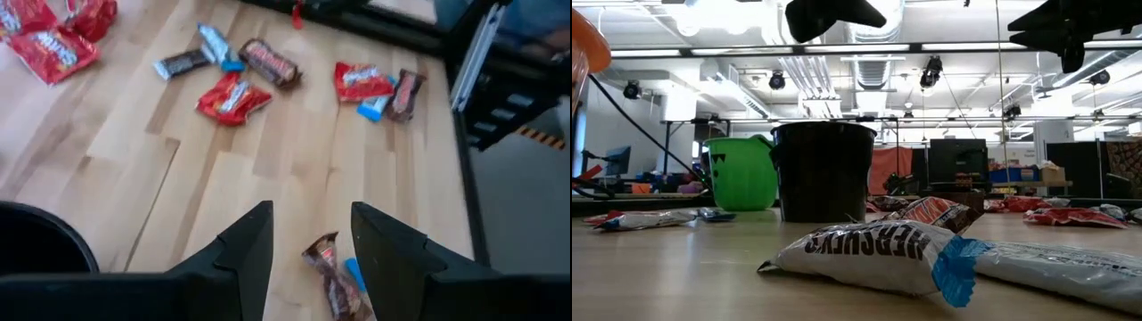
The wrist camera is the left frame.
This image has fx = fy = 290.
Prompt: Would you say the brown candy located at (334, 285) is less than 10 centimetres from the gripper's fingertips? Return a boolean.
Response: False

